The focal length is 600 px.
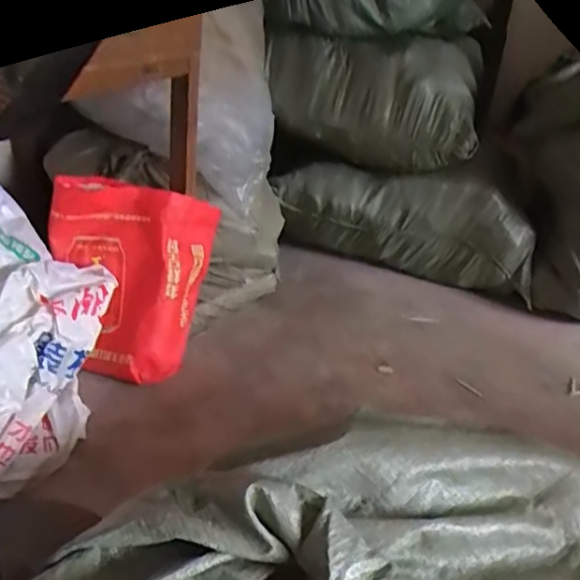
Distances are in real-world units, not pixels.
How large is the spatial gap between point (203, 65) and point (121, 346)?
58.8cm

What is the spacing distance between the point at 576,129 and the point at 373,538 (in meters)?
1.270

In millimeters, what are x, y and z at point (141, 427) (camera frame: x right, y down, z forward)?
(-284, 263, 1156)

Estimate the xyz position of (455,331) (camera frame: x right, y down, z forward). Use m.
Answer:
(0.450, 0.113, 1.645)

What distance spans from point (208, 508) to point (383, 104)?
1.188 meters

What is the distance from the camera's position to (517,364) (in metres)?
1.502

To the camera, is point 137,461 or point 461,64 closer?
point 137,461

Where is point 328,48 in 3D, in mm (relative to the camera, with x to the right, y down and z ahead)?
(102, -638, 1594)

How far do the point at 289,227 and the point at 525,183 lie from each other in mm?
756

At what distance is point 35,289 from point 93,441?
0.298 m

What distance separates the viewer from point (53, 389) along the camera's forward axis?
106.0 centimetres

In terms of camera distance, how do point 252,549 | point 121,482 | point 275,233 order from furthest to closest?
point 275,233 > point 121,482 > point 252,549

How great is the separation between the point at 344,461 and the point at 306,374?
1.656ft

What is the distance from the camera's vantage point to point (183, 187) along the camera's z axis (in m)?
1.254

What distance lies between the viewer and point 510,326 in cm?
167.9

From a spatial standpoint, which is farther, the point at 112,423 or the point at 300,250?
the point at 300,250

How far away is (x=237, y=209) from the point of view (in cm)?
134.6

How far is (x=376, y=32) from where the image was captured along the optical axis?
5.021 ft

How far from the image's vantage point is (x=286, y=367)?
4.356 feet

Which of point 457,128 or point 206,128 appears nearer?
point 206,128

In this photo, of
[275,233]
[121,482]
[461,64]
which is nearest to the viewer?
[121,482]

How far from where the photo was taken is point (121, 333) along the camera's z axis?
1220 mm

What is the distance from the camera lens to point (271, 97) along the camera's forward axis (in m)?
1.591
